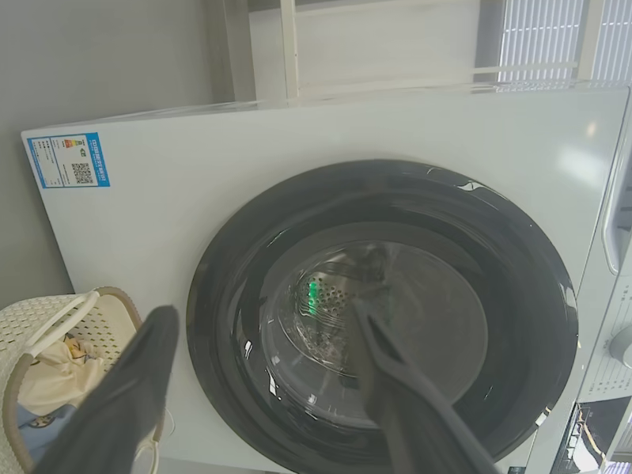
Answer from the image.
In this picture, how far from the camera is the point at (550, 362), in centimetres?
47.6
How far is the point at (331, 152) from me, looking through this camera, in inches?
17.9
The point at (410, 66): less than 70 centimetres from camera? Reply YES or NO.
NO
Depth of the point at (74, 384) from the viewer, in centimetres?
44.0
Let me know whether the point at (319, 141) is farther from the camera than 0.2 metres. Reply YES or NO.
YES
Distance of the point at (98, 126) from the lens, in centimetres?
46.4
